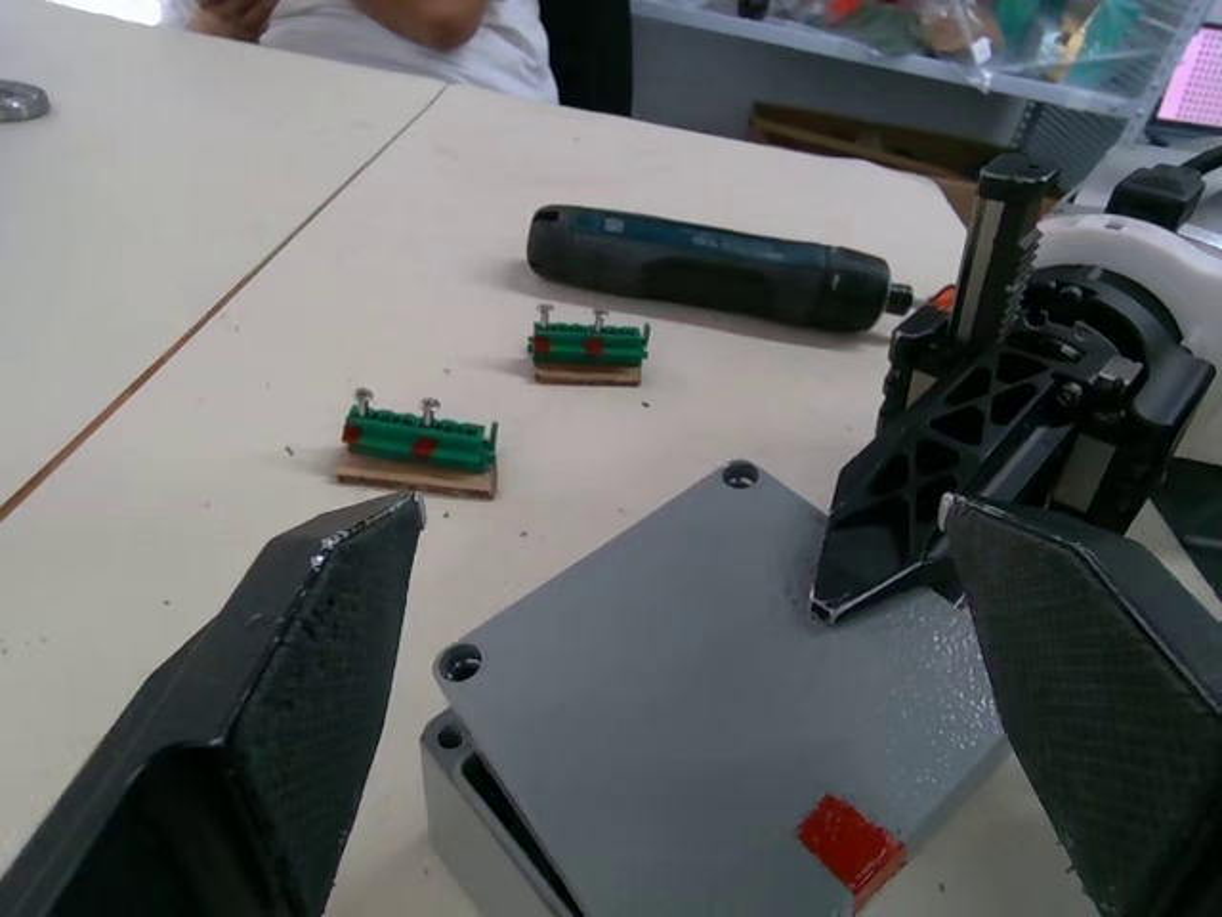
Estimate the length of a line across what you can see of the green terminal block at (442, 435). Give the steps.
True span ≈ 4.7 cm
Edges: (346, 419), (495, 444)
Span in pixels = sqrt((495 - 346)^2 + (444 - 419)^2) = 151 px
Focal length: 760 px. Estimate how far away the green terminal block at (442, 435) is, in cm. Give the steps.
Depth = focal length * true span / span in pixels = 760 * 4.7 / 151 = 23.7 cm
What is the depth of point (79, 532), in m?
0.210
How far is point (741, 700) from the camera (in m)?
0.122
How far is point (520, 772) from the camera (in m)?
0.113
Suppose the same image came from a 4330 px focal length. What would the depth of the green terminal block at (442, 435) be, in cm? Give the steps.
Depth = focal length * true span / span in pixels = 4330 * 4.7 / 151 = 134.8 cm
